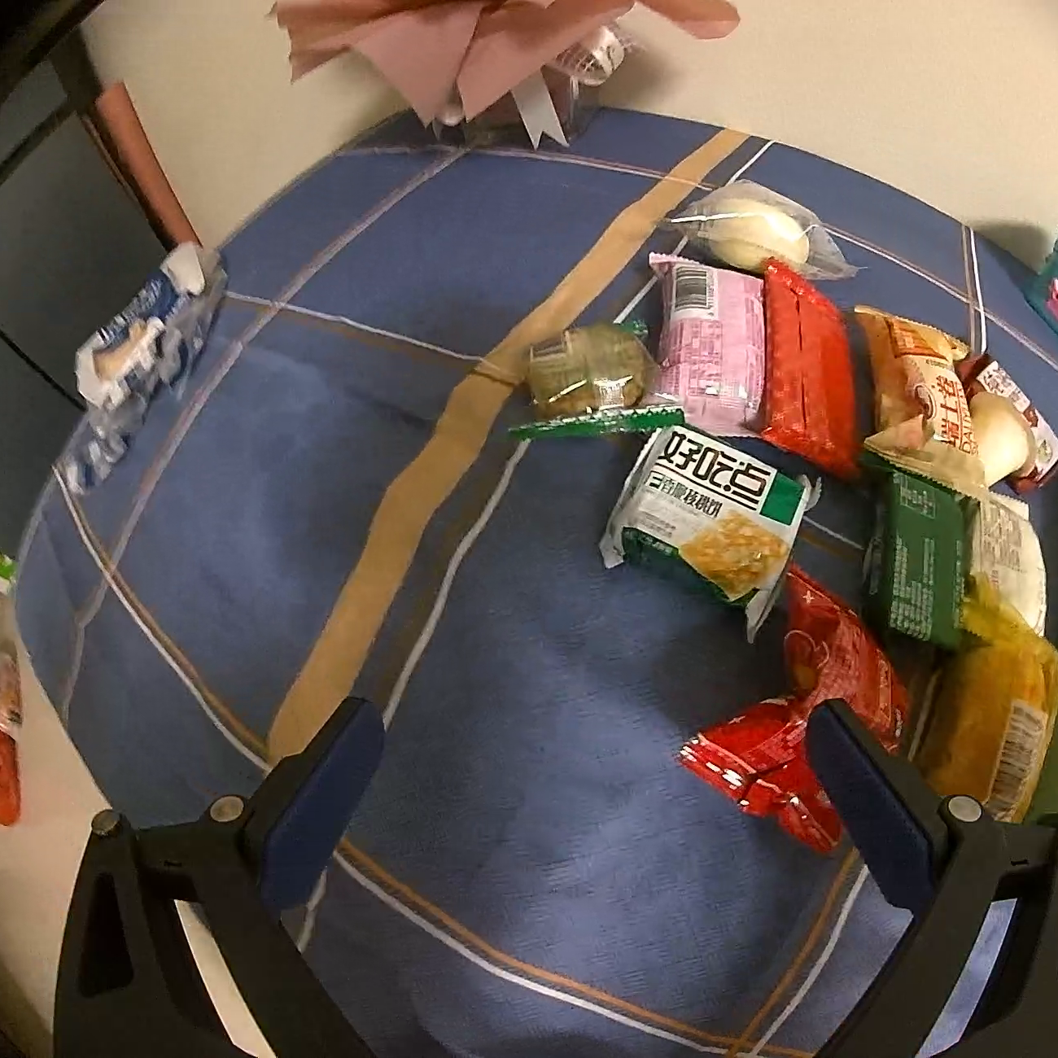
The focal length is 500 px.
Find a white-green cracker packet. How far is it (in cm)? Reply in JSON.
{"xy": [705, 512], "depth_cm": 17.8}
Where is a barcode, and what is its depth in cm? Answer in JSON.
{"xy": [691, 295], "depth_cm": 20.3}
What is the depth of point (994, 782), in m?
0.117
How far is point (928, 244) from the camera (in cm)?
26.8
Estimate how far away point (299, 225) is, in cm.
31.9
